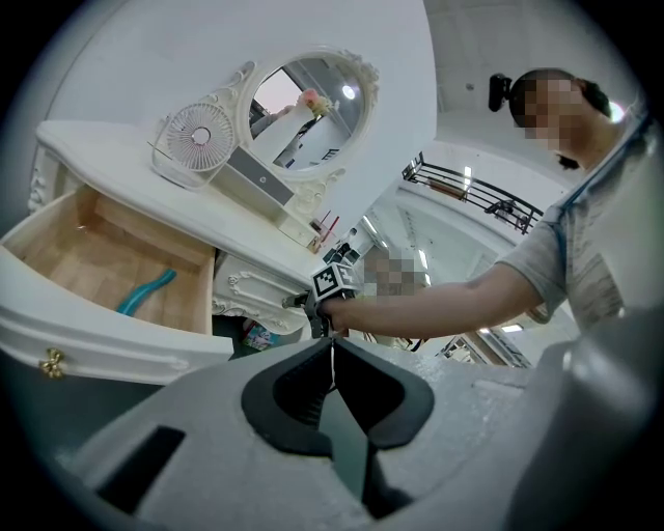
[request] Does the camera see the spot at pixel (417, 166) at a greater distance than the spot at pixel (323, 202)? Write 1 for yes and 0 for no.
[reply] 1
[request] How much distance separates the camera from the spot at pixel (272, 274) (inches)? No need to be exact.
[reply] 15 inches
[request] What margin of depth does the spot at pixel (459, 145) have over the spot at pixel (219, 140) (inches)? No need to be exact.
[reply] 96 inches
[request] Where along the depth axis is the spot at pixel (276, 164), counting from the camera (inches)? No need to be exact.
[reply] 23 inches
[request] Given 20 inches, is the spot at pixel (189, 271) nearer the camera than that? Write 1 for yes and 0 for no.
[reply] 1
[request] How far are the spot at pixel (323, 202) and the spot at pixel (276, 164) from each other (inches)? No need to be exact.
[reply] 12 inches
